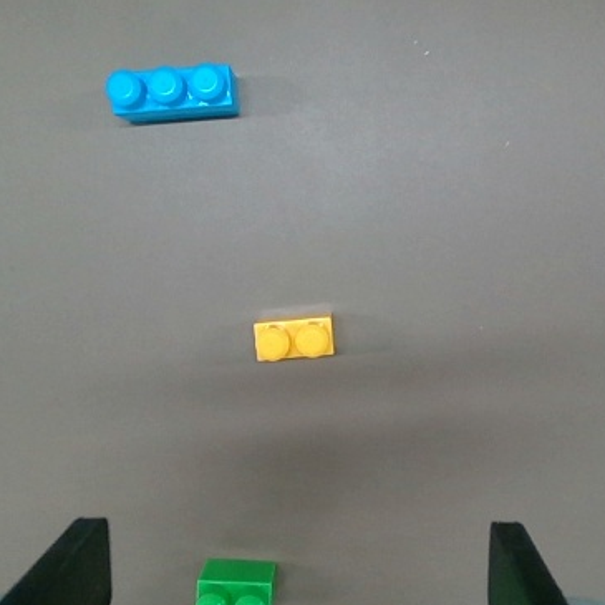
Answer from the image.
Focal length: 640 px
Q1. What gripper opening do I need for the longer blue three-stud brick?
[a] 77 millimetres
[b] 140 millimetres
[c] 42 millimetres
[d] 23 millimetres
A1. c

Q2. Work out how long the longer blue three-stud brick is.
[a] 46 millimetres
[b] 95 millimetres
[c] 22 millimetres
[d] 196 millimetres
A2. b

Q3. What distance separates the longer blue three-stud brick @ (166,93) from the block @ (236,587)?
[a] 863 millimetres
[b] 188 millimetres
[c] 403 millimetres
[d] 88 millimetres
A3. c

